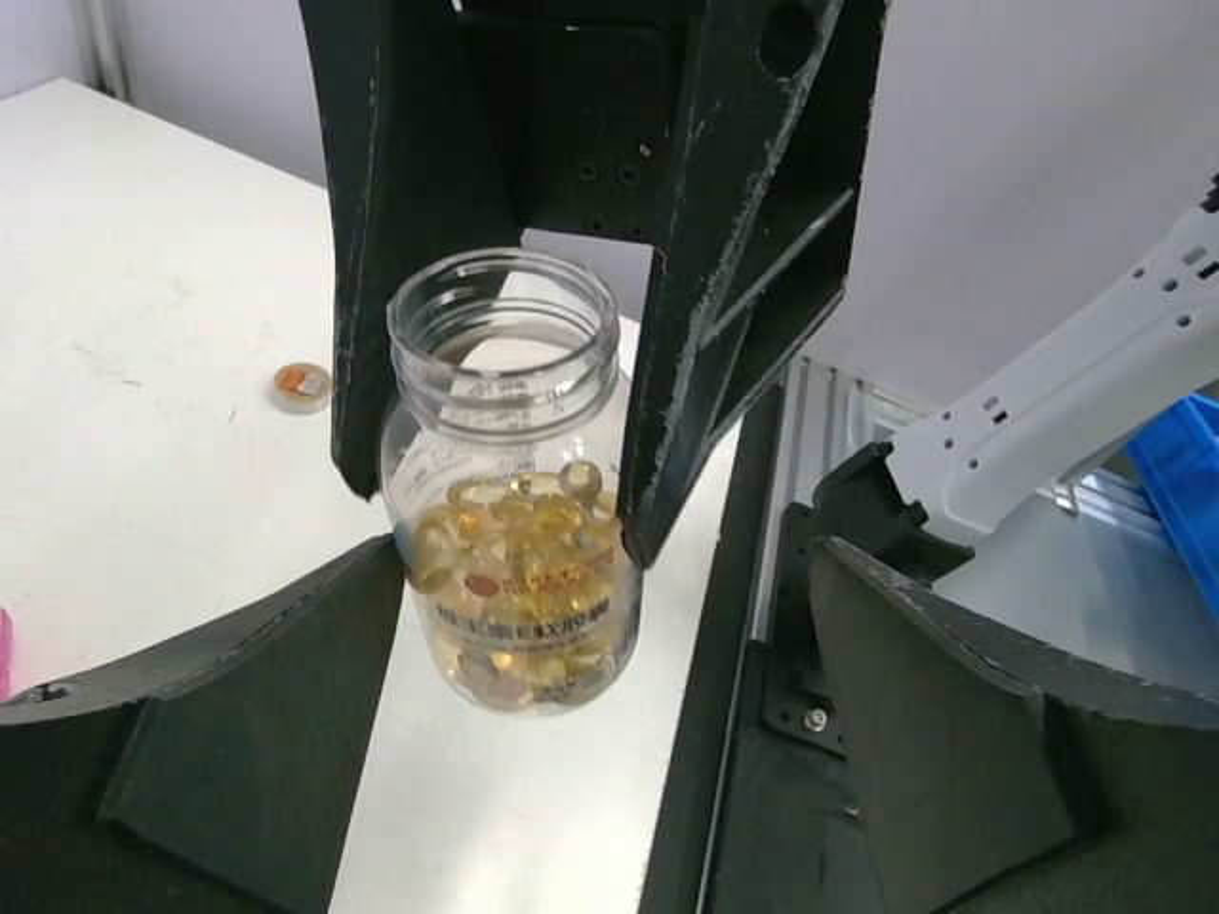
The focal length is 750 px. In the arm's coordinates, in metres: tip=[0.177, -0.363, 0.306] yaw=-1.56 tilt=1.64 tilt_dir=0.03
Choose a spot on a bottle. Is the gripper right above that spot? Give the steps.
Bottle: at (501, 438)
Where the gripper would land: (605, 554)
Gap right in the picture ≈ -0.027 m
Gap up in the picture ≈ -0.009 m (measured in the arm's xy plane; from this camera angle, the point appears above the landing spot)
Picture right, in the arm's axes = (cos(yaw), sin(yaw)) = (cos(-1.56), sin(-1.56)) = (0.011, -1.000)
Picture up, in the arm's axes = (-sin(yaw), cos(yaw)) = (1.000, 0.011)
Move = gap right · picture right + gap up · picture up = -0.027 · (0.011, -1.000) + (-0.009) · (1.000, 0.011) = (-0.009, 0.027) m
New position = tip + move = (0.177, -0.363) + (-0.009, 0.027) = (0.168, -0.336) m
Length of the move = √((-0.009)² + 0.027²) = 0.028 m
Lined up (within 0.02 m)? 0.028 ≥ 0.02, so no
